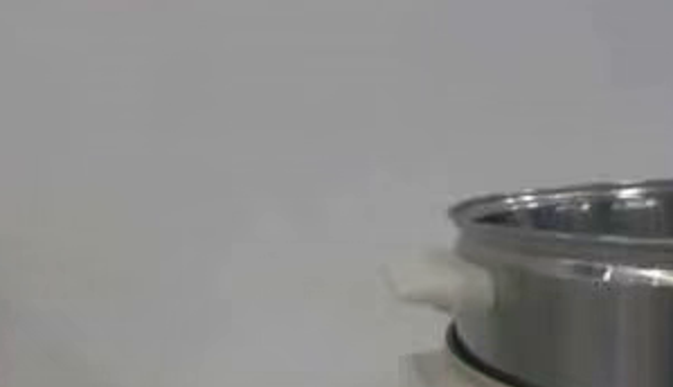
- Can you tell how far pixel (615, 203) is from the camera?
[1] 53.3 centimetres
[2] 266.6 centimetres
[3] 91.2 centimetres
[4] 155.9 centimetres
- [1] 53.3 centimetres
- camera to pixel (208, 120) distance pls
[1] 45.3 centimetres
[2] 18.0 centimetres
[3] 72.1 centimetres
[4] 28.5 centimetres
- [3] 72.1 centimetres
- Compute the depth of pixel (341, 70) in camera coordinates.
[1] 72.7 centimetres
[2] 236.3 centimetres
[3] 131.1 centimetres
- [1] 72.7 centimetres
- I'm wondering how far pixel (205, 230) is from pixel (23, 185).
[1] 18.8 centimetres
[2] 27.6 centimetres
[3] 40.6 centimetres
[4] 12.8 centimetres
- [1] 18.8 centimetres
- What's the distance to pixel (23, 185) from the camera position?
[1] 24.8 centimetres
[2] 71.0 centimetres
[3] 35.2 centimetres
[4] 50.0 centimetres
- [2] 71.0 centimetres
